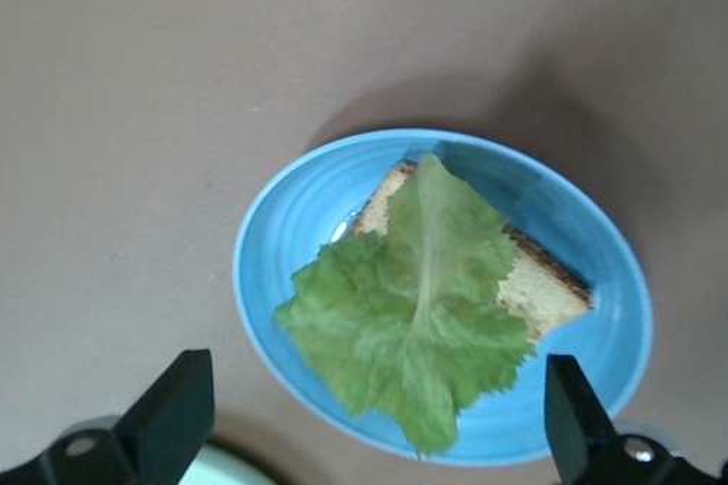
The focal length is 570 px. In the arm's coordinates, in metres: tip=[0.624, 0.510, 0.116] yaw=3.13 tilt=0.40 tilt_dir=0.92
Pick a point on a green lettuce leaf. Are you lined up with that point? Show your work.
Green lettuce leaf: at (393, 317)
Where the gripper would land: (441, 224)
Gap right in the picture ~ -0.022 m
Gap up in the picture ~ -0.053 m
Picture right, in the arm's axes = (cos(yaw), sin(yaw)) = (cos(3.13), sin(3.13)) = (-1.000, 0.012)
Picture up, in the arm's axes = (-sin(yaw), cos(yaw)) = (-0.012, -1.000)
Move = gap right * picture right + gap up * picture up = -0.022 * (-1.000, 0.012) + (-0.053) * (-0.012, -1.000) = (0.023, 0.053) m
Target = tip + move = (0.624, 0.510) + (0.023, 0.053) = (0.647, 0.563) m
Length of the move = sqrt(0.023**2 + 0.053**2) = 0.058 m
Lined up (within 0.02 m)? 0.058 >= 0.02, so no
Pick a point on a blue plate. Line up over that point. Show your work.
Blue plate: at (309, 202)
Where the gripper would land: (441, 224)
Gap right in the picture ~ -0.069 m
Gap up in the picture ~ -0.010 m (measured parallel to the ground, though from here the point appears above the landing spot)
Picture right, in the arm's axes = (cos(yaw), sin(yaw)) = (cos(3.13), sin(3.13)) = (-1.000, 0.012)
Picture up, in the arm's axes = (-sin(yaw), cos(yaw)) = (-0.012, -1.000)
Move = gap right * picture right + gap up * picture up = -0.069 * (-1.000, 0.012) + (-0.010) * (-0.012, -1.000) = (0.069, 0.009) m
Target = tip + move = (0.624, 0.510) + (0.069, 0.009) = (0.693, 0.519) m
Length of the move = sqrt(0.069**2 + 0.009**2) = 0.070 m
Lined up before the move (within 0.02 m)? 0.070 >= 0.02, so no
